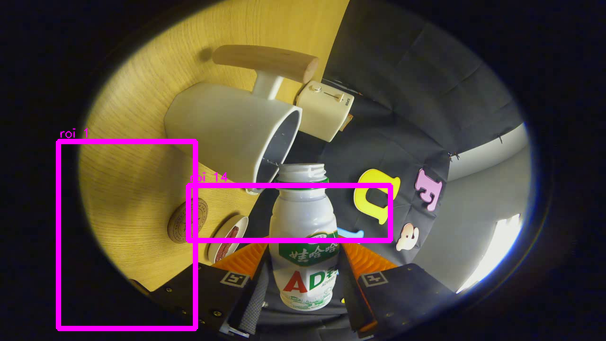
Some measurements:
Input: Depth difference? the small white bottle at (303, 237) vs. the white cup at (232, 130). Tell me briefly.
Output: By about 2.3cm.
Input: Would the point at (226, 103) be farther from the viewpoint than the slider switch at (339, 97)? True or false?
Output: False
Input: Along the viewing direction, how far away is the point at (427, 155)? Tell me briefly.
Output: 80.1cm from the camera.
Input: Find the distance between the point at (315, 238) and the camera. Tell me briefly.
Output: Close to 9.4cm.
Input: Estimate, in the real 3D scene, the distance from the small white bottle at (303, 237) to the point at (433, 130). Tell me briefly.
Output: Around 111.5cm, point to point.
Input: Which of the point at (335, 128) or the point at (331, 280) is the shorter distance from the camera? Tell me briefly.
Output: The point at (331, 280) is closer to the camera.
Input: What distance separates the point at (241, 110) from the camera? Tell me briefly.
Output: Approximately 7.2cm.
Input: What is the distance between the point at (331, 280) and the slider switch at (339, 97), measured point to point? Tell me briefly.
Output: Somewhere around 43.8cm.
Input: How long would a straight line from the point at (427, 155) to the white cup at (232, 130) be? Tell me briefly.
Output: It's about 113.4cm.
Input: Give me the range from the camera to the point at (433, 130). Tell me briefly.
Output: 71.3cm, roughly.
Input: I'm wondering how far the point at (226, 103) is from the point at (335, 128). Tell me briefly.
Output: It comes to 40.7cm.
